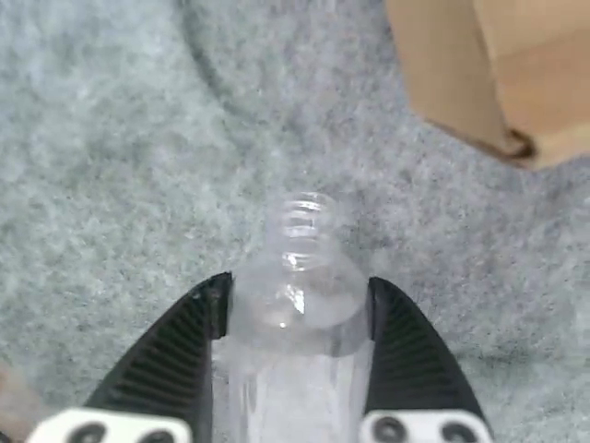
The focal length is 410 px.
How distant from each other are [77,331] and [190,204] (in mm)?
60

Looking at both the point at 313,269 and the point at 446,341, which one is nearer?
the point at 313,269

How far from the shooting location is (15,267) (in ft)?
0.432

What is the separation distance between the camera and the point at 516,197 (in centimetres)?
13.6

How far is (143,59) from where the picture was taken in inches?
4.48

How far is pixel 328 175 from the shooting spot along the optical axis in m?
0.129

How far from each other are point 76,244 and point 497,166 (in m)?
0.135

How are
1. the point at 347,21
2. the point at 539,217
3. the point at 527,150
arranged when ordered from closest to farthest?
the point at 527,150, the point at 347,21, the point at 539,217

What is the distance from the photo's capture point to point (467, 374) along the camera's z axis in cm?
15.9

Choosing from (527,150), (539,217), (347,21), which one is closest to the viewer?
(527,150)

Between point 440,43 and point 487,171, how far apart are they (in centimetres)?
6.2

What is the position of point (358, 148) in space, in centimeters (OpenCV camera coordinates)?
(1.7, -2.3, 12.7)

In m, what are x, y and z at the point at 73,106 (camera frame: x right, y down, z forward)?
(-0.064, -0.032, 0.117)

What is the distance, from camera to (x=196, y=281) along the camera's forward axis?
138mm

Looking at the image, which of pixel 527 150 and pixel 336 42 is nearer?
pixel 527 150

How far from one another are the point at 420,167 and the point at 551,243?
2.16 inches

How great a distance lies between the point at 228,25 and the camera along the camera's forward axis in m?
0.113

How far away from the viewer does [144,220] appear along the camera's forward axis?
12.9 centimetres

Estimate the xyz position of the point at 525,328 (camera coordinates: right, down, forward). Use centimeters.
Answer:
(8.2, 3.9, 15.3)

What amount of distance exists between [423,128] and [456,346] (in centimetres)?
8.2

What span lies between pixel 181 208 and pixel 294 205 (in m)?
0.035

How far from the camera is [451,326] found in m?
0.151
